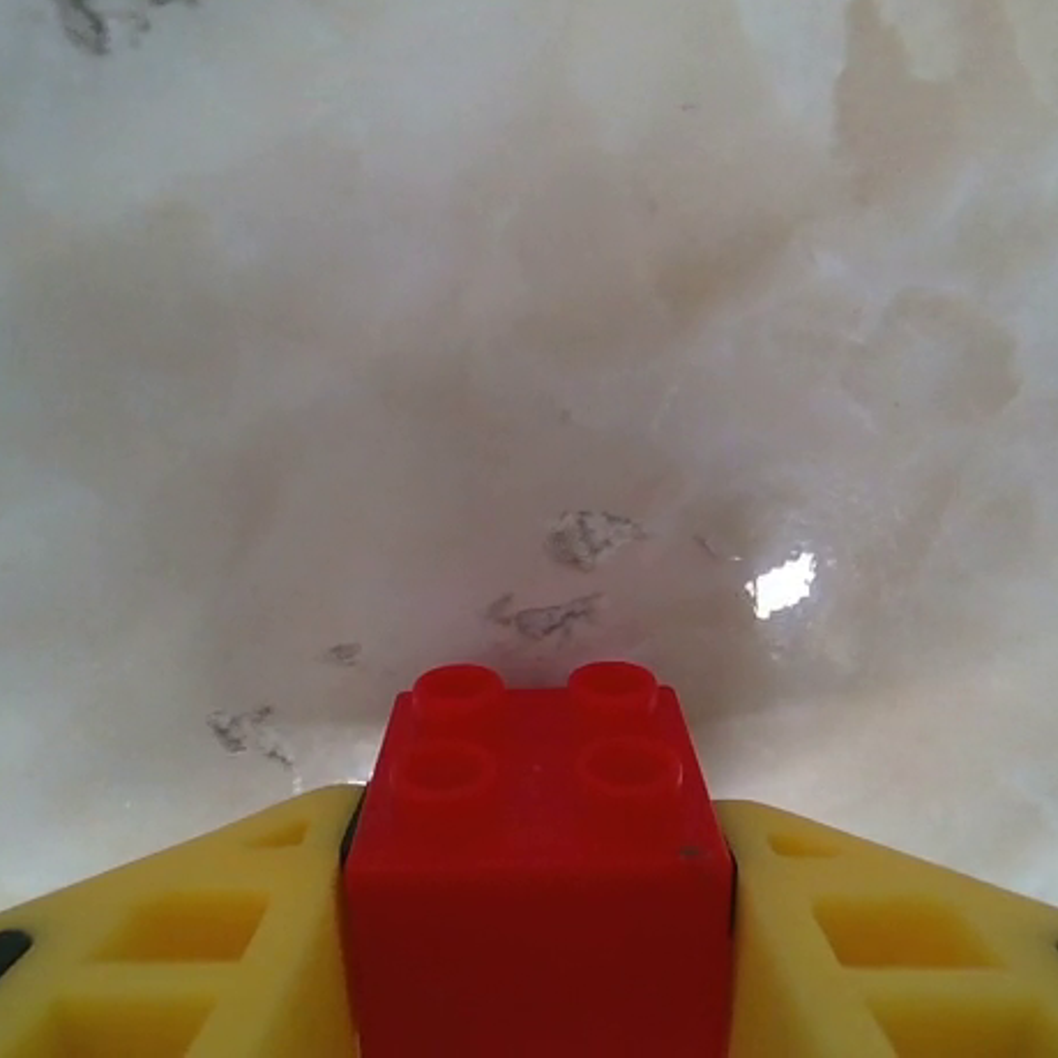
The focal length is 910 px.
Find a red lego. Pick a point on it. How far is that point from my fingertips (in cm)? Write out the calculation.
Where the fingertips would meet: at (543, 843), depth ~ 9.4 cm
Red lego: at (538, 879), depth ~ 7.6 cm
Ahead = object depth - fingertip depth = 7.6 - 9.4 = -1.8 cm
Right of the fingertips ~ -0.1 cm
Down from the fingertips ~ -0.4 cm
Distance = sqrt(ahead**2 + right**2 + down**2) = sqrt((-1.8)**2 + (-0.1)**2 + (-0.4)**2) = 1.8 cm
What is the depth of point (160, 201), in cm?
9.1
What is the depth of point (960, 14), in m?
0.09
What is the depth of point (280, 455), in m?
0.10
